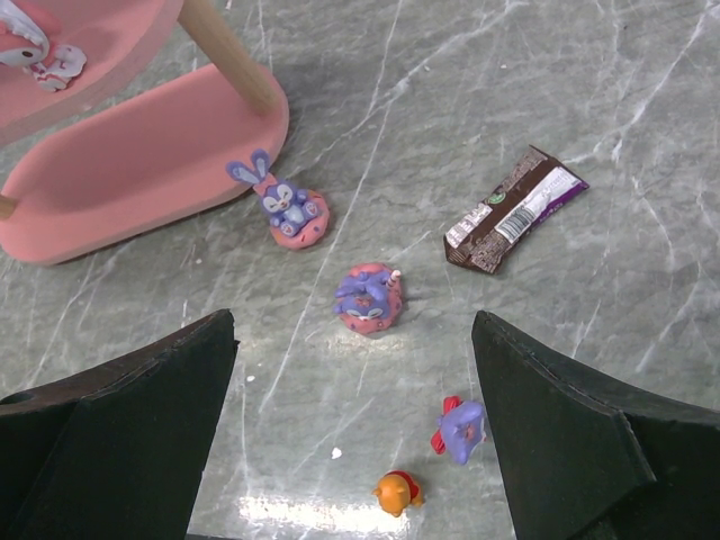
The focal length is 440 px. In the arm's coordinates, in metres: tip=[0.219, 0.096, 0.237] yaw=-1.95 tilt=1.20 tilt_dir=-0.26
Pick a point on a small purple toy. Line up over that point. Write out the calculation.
Small purple toy: at (461, 424)
Spot straight below the gripper: (450, 373)
Error right in the image ≈ 0.016 m
Error up in the image ≈ -0.037 m
Image right, in the arm's axes = (cos(yaw), sin(yaw)) = (cos(-1.95), sin(-1.95)) = (-0.370, -0.929)
Image up, in the arm's axes = (-sin(yaw), cos(yaw)) = (0.929, -0.370)
Move = error right × image right + error up × image up = 0.016 × (-0.370, -0.929) + (-0.037) × (0.929, -0.370) = (-0.040, -0.001) m
Target = tip + move = (0.219, 0.096) + (-0.040, -0.001) = (0.179, 0.095) m
Distance to move = √((-0.040)² + (-0.001)²) = 0.040 m
Lined up before the move (within 0.02 m)? 0.040 ≥ 0.02, so no
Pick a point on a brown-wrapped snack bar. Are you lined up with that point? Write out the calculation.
Brown-wrapped snack bar: at (541, 185)
Spot straight below the gripper: (450, 373)
Error right in the image ≈ 0.085 m
Error up in the image ≈ 0.150 m
Image right, in the arm's axes = (cos(yaw), sin(yaw)) = (cos(-1.95), sin(-1.95)) = (-0.370, -0.929)
Image up, in the arm's axes = (-sin(yaw), cos(yaw)) = (0.929, -0.370)
Move = error right × image right + error up × image up = 0.085 × (-0.370, -0.929) + 0.150 × (0.929, -0.370) = (0.108, -0.134) m
Target = tip + move = (0.219, 0.096) + (0.108, -0.134) = (0.327, -0.038) m
Distance to move = √(0.108² + (-0.134)²) = 0.172 m
Lined up (within 0.02 m)? 0.172 ≥ 0.02, so no
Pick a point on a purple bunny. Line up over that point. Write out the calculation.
Purple bunny: at (288, 205)
Spot straight below the gripper: (450, 373)
Error right in the image ≈ -0.139 m
Error up in the image ≈ 0.154 m
Image right, in the arm's axes = (cos(yaw), sin(yaw)) = (cos(-1.95), sin(-1.95)) = (-0.370, -0.929)
Image up, in the arm's axes = (-sin(yaw), cos(yaw)) = (0.929, -0.370)
Move = error right × image right + error up × image up = -0.139 × (-0.370, -0.929) + 0.154 × (0.929, -0.370) = (0.194, 0.072) m
Target = tip + move = (0.219, 0.096) + (0.194, 0.072) = (0.413, 0.168) m
Distance to move = √(0.194² + 0.072²) = 0.207 m
Lined up before the move (within 0.02 m)? 0.207 ≥ 0.02, so no
